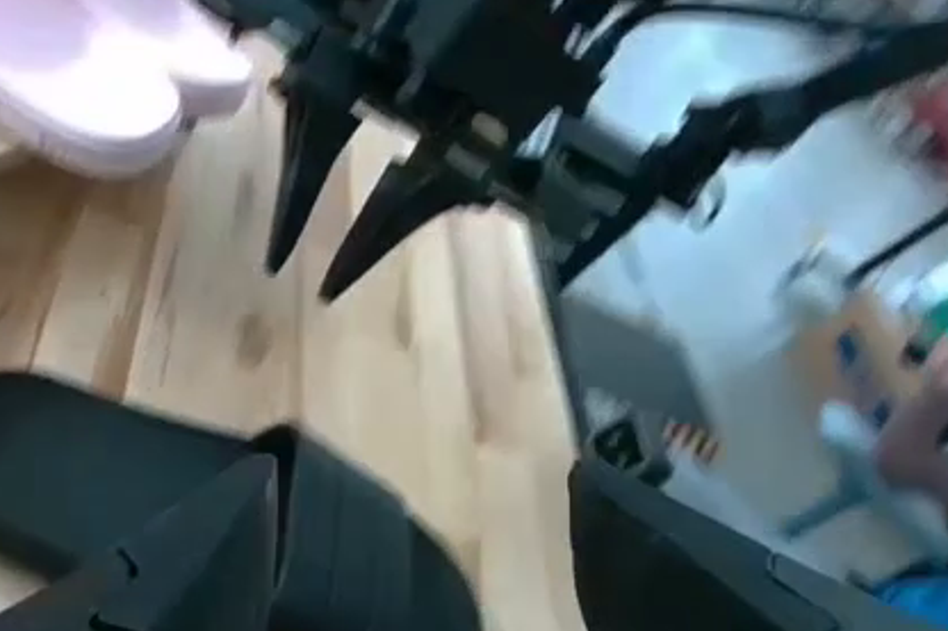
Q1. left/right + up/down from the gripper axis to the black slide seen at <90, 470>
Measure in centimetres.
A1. 12.6 centimeters left; 9.0 centimeters down.

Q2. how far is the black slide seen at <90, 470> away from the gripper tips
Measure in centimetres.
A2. About 23.4 centimeters.

